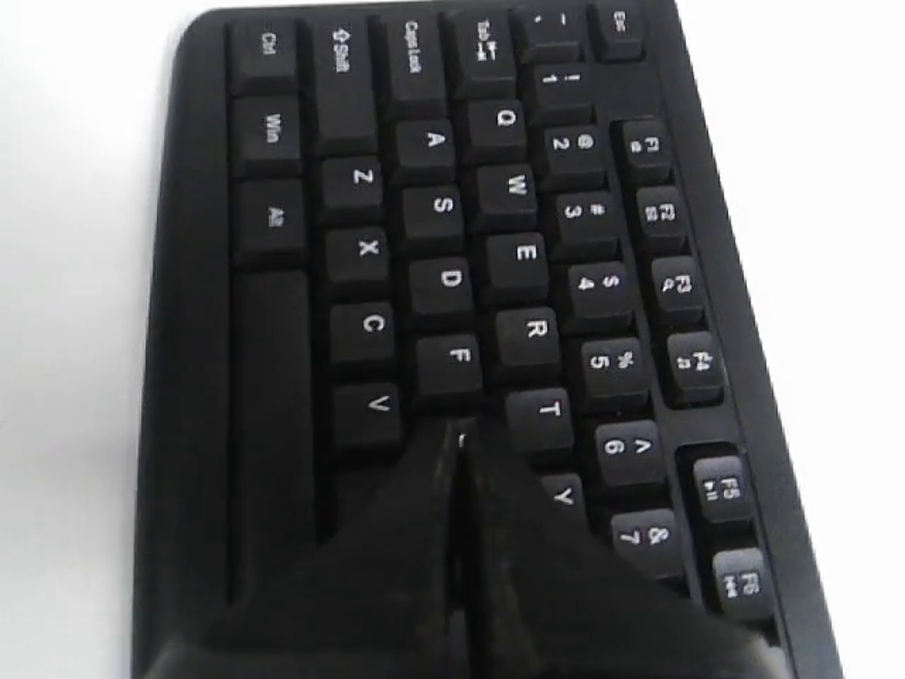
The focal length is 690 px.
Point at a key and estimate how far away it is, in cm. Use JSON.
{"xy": [265, 123], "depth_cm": 17.6}
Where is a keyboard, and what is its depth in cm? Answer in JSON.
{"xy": [447, 211], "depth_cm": 17.0}
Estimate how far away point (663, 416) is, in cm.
16.1
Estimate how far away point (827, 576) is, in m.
0.17
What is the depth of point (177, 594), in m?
0.14
